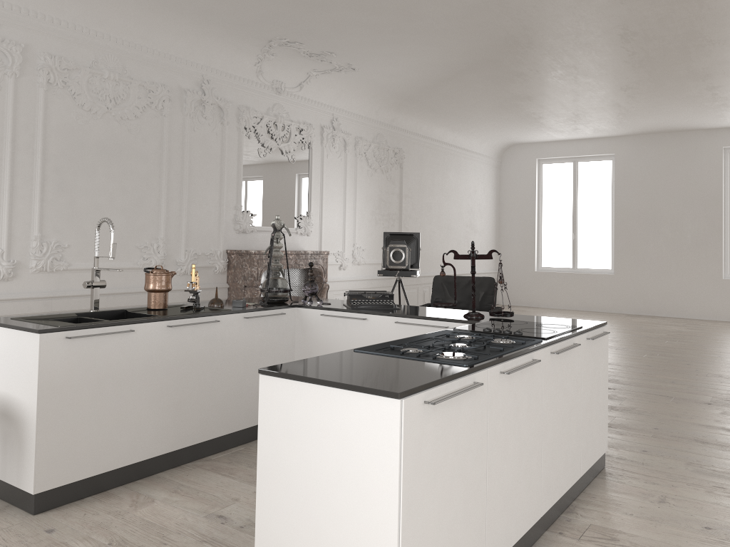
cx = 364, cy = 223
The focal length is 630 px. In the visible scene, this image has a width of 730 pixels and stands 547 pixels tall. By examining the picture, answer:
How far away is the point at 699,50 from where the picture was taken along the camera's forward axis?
25.4 feet

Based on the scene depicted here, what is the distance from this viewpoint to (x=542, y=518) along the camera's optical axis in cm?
293

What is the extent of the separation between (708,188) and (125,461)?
41.0 ft

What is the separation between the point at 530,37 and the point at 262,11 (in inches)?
123

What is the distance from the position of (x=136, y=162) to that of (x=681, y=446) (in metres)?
5.74

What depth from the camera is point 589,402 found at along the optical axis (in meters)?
3.53

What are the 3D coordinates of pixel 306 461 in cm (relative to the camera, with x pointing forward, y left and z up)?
(207, 19, -79)

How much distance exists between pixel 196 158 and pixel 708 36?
6142 mm

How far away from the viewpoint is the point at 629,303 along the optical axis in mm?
13402

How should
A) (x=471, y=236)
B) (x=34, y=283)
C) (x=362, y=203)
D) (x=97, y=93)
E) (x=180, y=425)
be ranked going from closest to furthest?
1. (x=180, y=425)
2. (x=34, y=283)
3. (x=97, y=93)
4. (x=362, y=203)
5. (x=471, y=236)

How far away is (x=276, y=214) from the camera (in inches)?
343

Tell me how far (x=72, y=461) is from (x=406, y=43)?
6.01 m

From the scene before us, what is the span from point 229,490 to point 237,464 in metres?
0.41

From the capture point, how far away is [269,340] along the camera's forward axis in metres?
4.34

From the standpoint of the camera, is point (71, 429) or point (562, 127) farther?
point (562, 127)

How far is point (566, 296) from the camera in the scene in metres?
14.2

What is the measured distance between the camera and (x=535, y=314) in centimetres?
1288

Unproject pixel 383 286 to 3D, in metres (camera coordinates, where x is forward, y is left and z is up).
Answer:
(10.87, -0.31, -1.10)

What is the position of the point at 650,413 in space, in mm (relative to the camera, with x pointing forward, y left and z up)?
(5163, -2339, -1561)

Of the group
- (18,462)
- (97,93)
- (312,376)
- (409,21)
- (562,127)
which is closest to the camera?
(312,376)

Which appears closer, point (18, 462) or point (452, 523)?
point (452, 523)

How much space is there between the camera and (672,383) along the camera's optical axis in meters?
6.36

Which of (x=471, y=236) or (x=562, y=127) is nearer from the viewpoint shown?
(x=562, y=127)
